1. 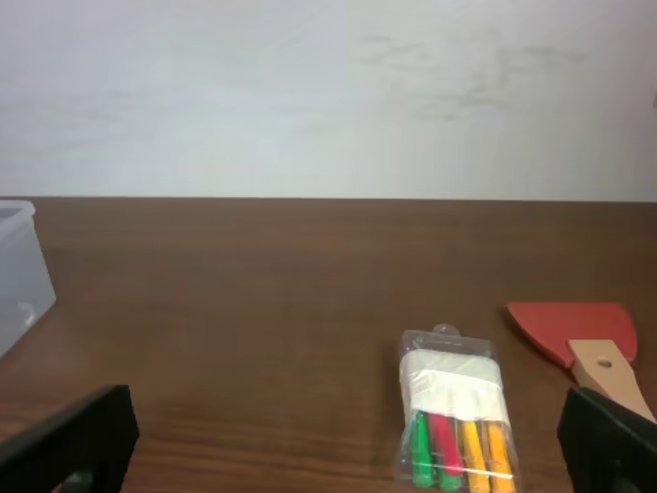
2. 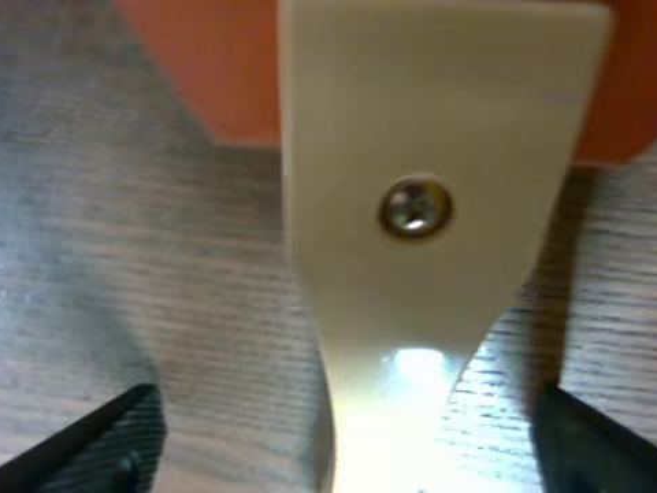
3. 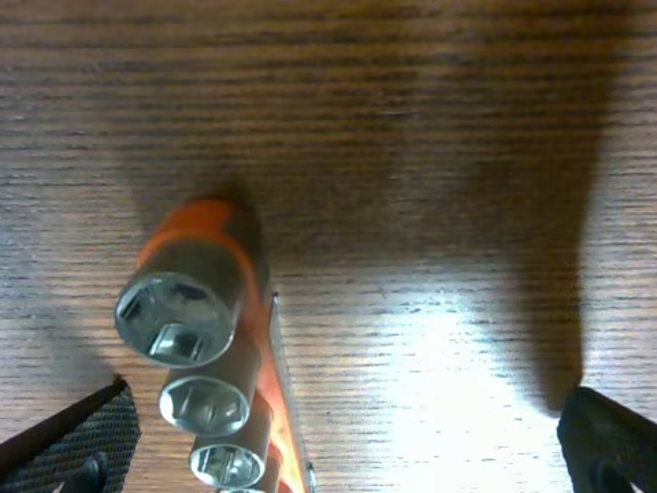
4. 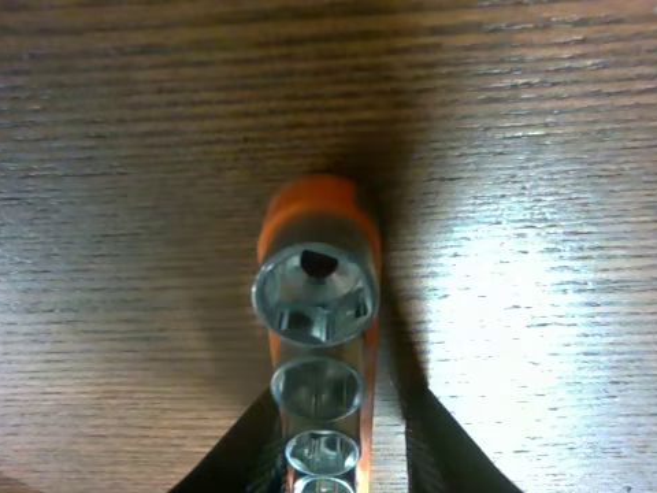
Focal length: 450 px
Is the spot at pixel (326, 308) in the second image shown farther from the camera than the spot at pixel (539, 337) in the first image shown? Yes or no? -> No
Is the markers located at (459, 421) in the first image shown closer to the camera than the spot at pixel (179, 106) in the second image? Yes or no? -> No
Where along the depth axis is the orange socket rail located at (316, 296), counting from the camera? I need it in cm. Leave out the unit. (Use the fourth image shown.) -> 6
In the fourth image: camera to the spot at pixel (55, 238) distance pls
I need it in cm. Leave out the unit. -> 8
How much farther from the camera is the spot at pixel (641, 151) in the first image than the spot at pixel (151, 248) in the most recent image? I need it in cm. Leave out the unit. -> 48
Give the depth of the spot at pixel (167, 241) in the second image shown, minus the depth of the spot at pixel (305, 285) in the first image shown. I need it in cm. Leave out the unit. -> -36
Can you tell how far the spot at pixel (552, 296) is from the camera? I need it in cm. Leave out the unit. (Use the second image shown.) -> 8
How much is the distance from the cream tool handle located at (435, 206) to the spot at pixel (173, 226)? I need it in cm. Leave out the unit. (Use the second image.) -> 5
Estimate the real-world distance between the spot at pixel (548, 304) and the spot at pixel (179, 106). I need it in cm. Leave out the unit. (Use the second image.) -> 7
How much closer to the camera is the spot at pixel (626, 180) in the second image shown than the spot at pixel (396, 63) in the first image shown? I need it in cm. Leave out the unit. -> 48
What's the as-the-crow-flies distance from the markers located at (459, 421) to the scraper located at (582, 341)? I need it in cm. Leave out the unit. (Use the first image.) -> 14
